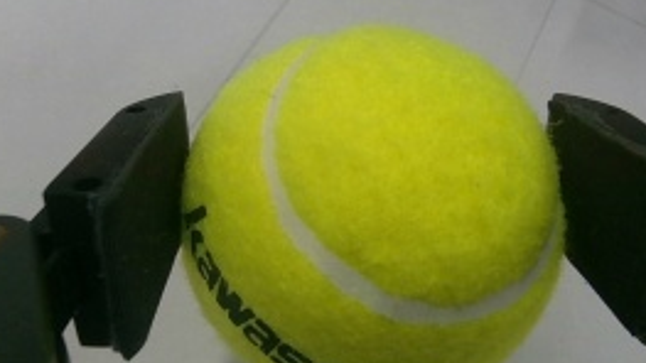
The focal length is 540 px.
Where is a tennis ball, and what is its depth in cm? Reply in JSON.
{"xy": [372, 212], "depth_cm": 7.7}
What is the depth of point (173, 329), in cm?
15.5
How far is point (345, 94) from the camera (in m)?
0.09
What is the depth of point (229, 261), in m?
0.08
